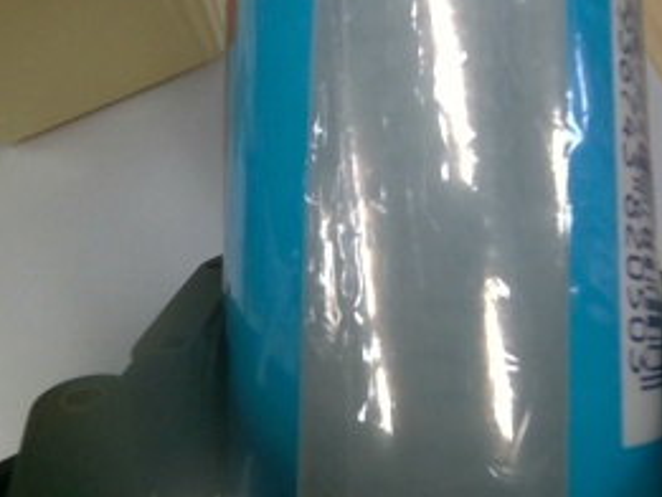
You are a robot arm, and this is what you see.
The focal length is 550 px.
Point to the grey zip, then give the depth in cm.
Not visible
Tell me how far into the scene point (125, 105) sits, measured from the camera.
29.6 cm
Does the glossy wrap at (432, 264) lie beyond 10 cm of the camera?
No
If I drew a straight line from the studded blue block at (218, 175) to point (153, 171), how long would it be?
Can't see any studded blue block
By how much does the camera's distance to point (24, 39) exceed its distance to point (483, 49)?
14.6 cm
